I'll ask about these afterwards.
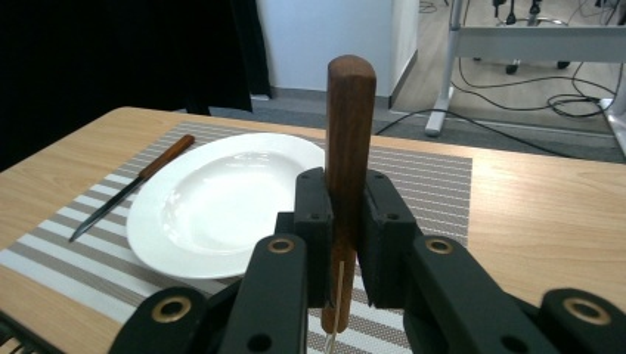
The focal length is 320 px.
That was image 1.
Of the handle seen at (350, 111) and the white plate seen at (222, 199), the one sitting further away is the white plate.
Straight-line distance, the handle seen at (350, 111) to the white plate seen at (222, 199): twelve inches.
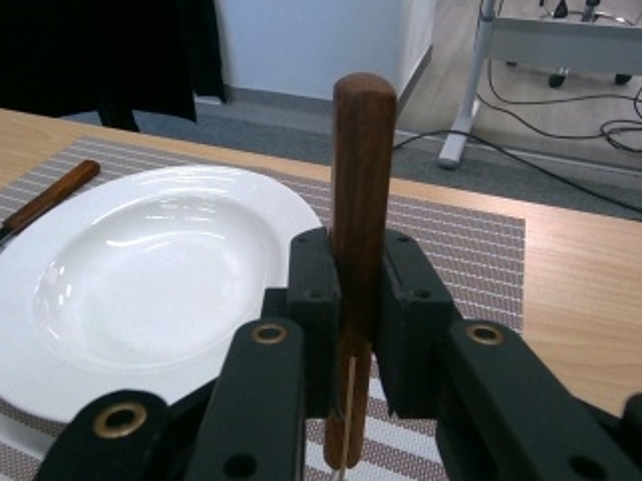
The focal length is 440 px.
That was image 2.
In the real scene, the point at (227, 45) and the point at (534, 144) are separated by fifty-two inches, point to point.
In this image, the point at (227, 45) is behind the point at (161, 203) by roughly sixty inches.
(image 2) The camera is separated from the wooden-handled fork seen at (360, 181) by three inches.
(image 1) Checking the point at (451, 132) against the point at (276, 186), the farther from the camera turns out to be the point at (451, 132).
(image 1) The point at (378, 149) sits sixteen inches from the camera.
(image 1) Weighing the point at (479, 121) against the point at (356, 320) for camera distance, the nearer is the point at (356, 320).
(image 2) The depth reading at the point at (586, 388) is nine inches.
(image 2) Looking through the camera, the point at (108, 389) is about eight inches away.
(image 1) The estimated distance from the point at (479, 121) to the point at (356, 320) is sixty-six inches.
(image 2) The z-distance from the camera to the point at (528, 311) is eleven inches.
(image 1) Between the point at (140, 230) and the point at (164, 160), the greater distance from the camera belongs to the point at (164, 160).
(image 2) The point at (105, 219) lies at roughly twelve inches from the camera.
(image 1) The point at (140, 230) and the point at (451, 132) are sixty-two inches apart.
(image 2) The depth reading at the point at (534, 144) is sixty-seven inches.
